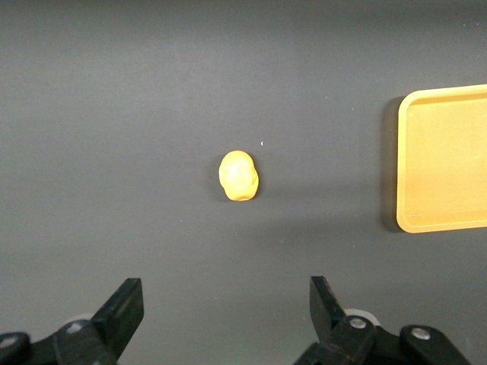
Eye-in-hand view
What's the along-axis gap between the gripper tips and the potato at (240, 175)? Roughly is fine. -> approximately 36 centimetres
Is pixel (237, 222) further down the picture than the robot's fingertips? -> no
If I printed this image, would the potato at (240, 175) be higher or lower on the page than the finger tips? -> higher
